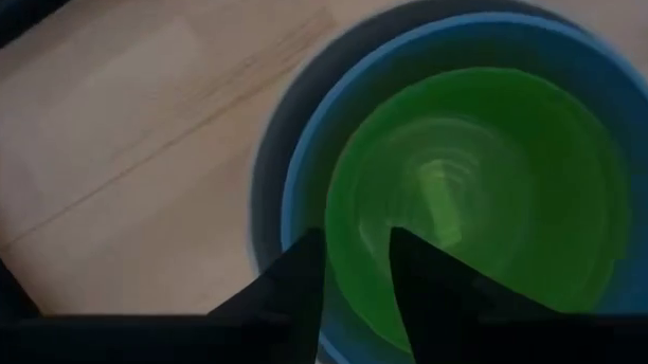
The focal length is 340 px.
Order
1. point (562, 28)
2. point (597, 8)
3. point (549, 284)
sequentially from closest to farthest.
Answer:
1. point (562, 28)
2. point (549, 284)
3. point (597, 8)

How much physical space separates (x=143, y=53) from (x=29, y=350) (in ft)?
0.676

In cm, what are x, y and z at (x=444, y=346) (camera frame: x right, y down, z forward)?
(2.4, 3.3, 6.8)

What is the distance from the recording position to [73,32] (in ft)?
0.663

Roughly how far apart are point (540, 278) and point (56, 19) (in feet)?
0.965

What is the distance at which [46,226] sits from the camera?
21.3cm

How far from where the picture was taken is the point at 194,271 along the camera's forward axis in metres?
0.215

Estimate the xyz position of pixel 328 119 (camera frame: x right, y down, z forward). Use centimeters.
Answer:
(0.2, -2.3, 12.4)

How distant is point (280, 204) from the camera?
13.3cm

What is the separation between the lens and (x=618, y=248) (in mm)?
136

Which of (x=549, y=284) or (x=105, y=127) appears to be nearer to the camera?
(x=549, y=284)

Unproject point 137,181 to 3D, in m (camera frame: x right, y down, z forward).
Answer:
(-0.114, 0.000, 0.210)

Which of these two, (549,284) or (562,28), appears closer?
(562,28)

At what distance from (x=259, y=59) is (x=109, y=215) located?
5.24 inches

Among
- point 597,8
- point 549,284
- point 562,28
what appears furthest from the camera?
point 597,8

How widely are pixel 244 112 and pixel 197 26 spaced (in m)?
0.057

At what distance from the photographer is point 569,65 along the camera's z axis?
12.5cm

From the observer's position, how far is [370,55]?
0.384ft

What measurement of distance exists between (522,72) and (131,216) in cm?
22.1

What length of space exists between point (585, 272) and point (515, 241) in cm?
2.9

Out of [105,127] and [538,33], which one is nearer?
[538,33]

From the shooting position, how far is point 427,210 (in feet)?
0.561

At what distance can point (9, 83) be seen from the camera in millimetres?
205
